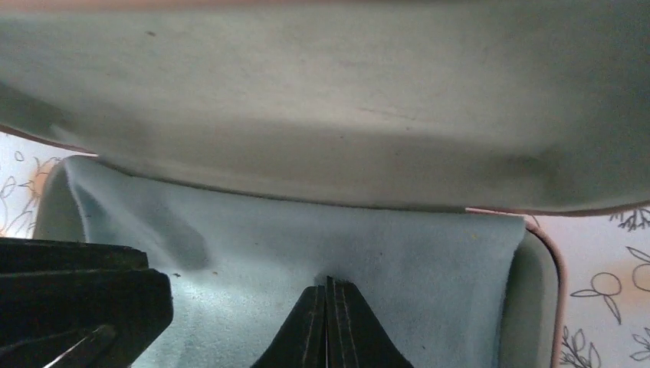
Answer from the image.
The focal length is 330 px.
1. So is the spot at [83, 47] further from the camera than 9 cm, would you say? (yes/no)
no
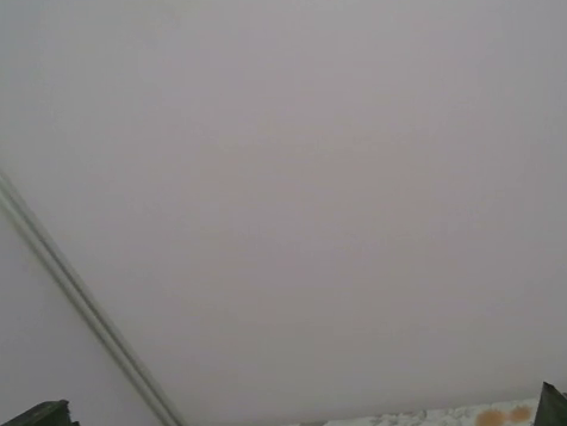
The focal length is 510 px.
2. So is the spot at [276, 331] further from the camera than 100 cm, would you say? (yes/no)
no
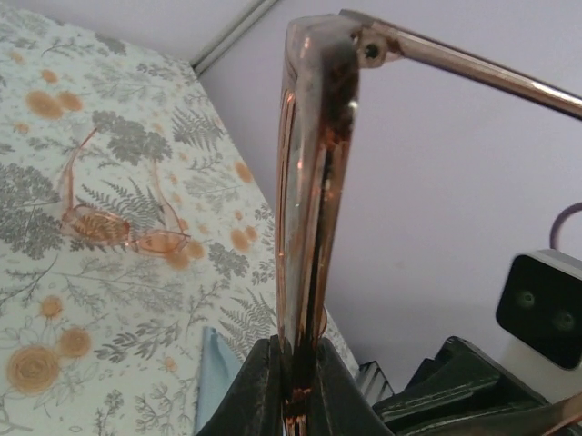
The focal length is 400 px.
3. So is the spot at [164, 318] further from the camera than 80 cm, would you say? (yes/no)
no
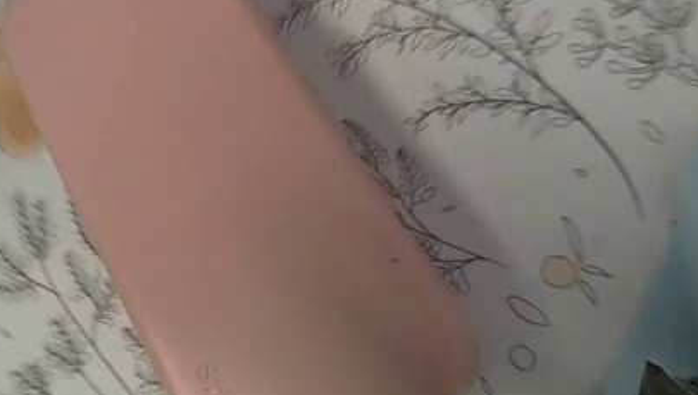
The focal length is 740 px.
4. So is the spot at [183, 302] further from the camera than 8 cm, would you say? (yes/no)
yes
